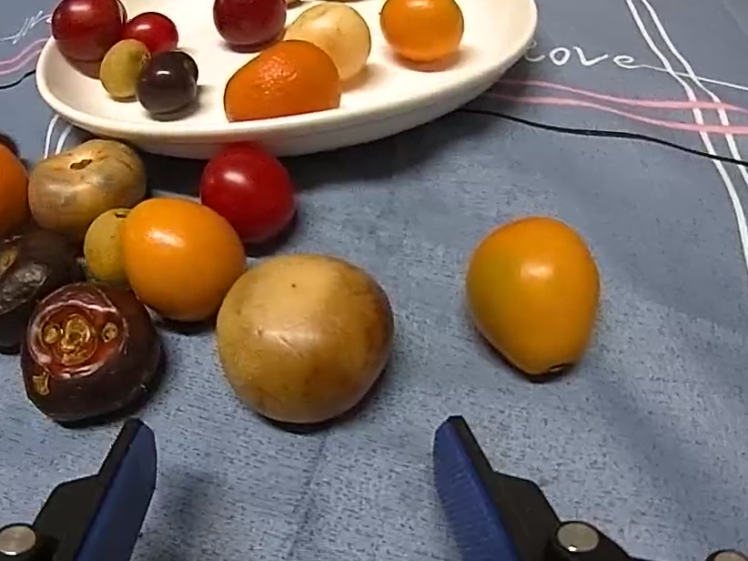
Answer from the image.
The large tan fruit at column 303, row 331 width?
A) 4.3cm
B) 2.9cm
A

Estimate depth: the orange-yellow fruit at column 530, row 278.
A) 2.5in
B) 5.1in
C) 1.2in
B

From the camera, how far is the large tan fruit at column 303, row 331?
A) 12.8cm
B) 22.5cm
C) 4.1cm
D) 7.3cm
A

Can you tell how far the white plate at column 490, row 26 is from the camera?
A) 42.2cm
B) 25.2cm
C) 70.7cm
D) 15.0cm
B

